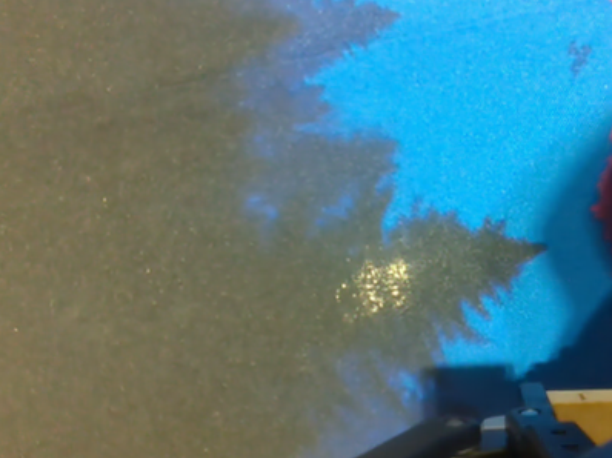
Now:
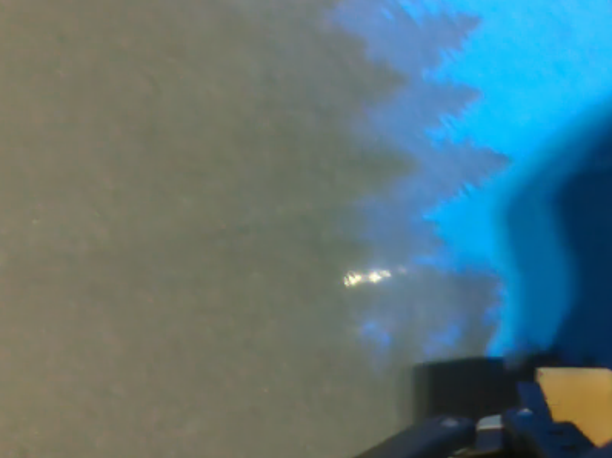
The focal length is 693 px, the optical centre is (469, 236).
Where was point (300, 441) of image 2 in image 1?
[191, 324]
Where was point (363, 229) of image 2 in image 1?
[244, 98]
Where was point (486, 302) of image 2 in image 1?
[380, 169]
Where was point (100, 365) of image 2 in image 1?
out of view
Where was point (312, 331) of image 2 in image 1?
[197, 208]
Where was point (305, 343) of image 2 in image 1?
[190, 221]
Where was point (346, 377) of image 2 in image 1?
[236, 255]
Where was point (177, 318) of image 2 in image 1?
[55, 201]
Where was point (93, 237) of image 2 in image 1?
out of view
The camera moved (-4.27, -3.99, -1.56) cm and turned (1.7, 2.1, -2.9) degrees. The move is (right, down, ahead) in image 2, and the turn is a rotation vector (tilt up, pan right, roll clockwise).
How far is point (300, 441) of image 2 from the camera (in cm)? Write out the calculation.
In image 1: (191, 324)
Lens distortion: small
Corrected for the turn = (191, 324) rotated by (-1.7, -2.1, 2.9) degrees = (155, 331)
Shift in x = 155 - 300 = -145 px
Pixels from centre = 155 - 469 = -314 px
Depth = (focal length · move right - pixels from centre · move ahead) / shift = (693 · (-4.27) - (-314) · (-1.56)) / (-145) = (-2959.11 - 489.84) / (-145) = -3448.95 / (-145) = 23.8 cm
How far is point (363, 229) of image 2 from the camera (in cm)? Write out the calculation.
In image 1: (244, 98)
Lens distortion: small
Corrected for the turn = (244, 98) rotated by (-1.7, -2.1, 2.9) degrees = (224, 106)
Shift in x = 224 - 363 = -139 px
Pixels from centre = 224 - 469 = -245 px
Depth = (focal length · move right - pixels from centre · move ahead) / shift = (693 · (-4.27) - (-245) · (-1.56)) / (-139) = (-2959.11 - 382.2) / (-139) = -3341.31 / (-139) = 24.0 cm
